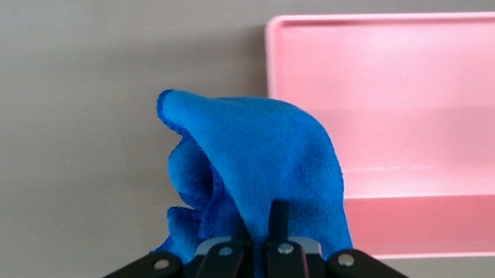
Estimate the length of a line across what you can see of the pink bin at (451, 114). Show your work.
Actual size ≈ 25.5 cm
Edges: (425, 14), (430, 256)
Apparent size = √((430 − 425)² + (256 − 14)²) = 242 px
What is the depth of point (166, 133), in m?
0.436
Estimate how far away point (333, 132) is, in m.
0.432
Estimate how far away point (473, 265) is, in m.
0.484
